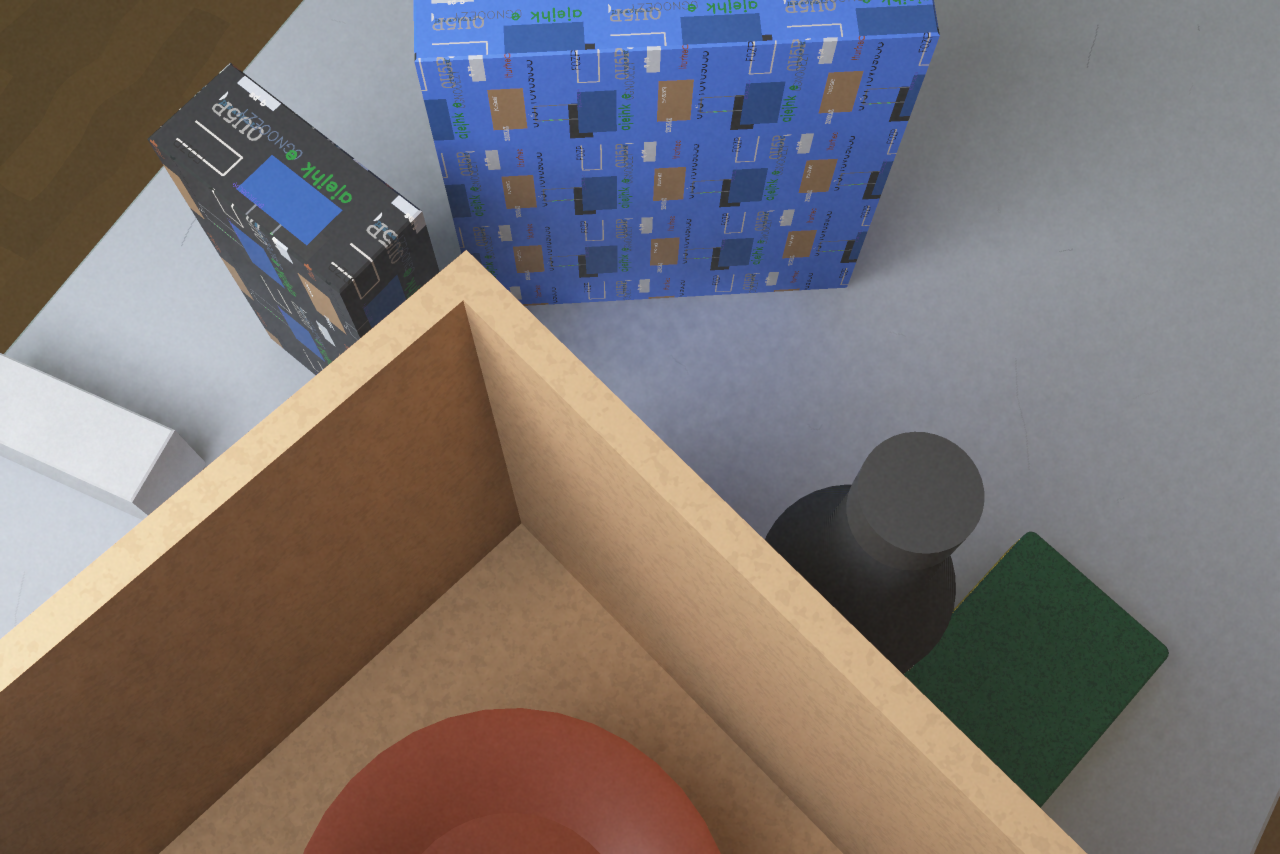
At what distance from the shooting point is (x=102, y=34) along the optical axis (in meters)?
1.571

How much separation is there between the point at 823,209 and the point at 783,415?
0.309 ft

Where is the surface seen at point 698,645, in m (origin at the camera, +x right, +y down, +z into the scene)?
(0.019, 0.070, 0.437)

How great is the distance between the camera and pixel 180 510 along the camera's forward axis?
0.328 meters

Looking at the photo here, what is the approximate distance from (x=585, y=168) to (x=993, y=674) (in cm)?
24.1

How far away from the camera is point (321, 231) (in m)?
0.418

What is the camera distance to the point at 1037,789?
0.498 metres

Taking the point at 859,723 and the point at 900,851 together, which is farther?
the point at 900,851

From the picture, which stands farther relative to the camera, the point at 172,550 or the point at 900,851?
the point at 900,851

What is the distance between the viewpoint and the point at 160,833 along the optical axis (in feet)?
1.610

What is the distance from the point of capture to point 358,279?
41.6 cm

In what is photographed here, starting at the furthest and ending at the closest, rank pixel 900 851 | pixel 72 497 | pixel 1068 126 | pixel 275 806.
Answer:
pixel 1068 126
pixel 72 497
pixel 275 806
pixel 900 851

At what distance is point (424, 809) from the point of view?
1.413 feet

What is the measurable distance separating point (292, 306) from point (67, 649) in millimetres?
187

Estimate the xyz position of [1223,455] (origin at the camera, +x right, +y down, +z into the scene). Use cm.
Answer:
(24.4, 1.2, 56.9)

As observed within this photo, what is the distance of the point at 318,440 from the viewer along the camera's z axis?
13.54 inches

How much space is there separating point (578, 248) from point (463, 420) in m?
0.146

